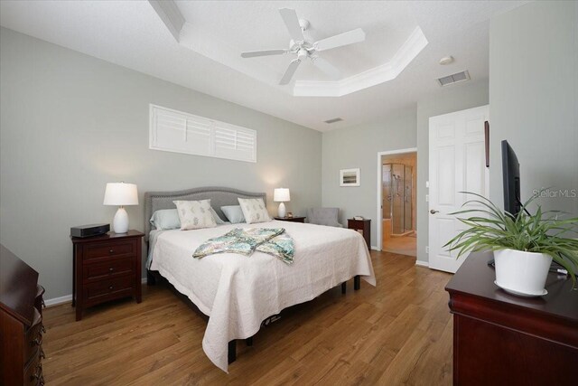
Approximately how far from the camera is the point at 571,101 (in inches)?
67.0

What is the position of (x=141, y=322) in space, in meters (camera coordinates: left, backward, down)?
(1.35, -2.12, 1.18)

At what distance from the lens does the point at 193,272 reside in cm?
189

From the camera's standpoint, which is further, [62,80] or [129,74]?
[129,74]

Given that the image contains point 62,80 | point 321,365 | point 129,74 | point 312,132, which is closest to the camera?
point 321,365

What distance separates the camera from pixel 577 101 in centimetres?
167

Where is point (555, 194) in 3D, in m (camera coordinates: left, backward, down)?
(-1.98, -1.72, 0.01)

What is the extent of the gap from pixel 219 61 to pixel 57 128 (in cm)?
192

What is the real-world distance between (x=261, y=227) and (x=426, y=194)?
111 inches

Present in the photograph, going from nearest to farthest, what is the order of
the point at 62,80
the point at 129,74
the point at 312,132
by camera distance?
1. the point at 62,80
2. the point at 129,74
3. the point at 312,132

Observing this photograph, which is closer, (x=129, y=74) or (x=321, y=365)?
(x=321, y=365)

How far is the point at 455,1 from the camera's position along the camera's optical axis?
198 centimetres

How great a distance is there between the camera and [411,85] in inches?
134

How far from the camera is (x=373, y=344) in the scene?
5.96ft

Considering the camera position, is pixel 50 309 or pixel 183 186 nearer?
pixel 50 309

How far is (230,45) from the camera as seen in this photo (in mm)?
2803

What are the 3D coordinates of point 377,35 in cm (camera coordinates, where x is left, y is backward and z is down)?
(-101, -262, -178)

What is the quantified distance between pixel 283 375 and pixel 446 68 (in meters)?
3.73

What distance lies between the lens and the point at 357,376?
1.50 meters

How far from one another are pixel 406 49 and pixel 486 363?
3.16 m

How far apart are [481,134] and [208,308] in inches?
155

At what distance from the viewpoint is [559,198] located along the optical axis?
67.1 inches

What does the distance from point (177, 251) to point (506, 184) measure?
241cm
